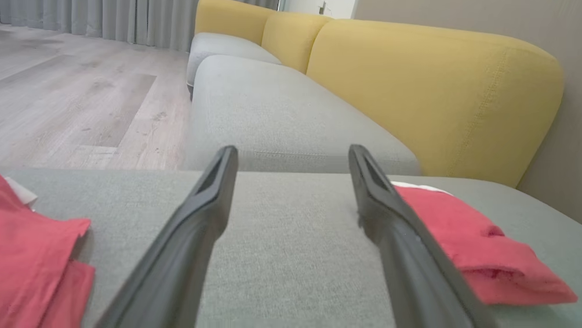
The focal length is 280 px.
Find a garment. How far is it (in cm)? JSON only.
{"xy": [3, 279], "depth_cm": 14.3}
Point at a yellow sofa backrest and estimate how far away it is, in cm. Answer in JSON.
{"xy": [459, 89], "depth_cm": 70.8}
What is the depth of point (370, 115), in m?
1.028
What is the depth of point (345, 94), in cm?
121.9
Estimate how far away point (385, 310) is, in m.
0.221
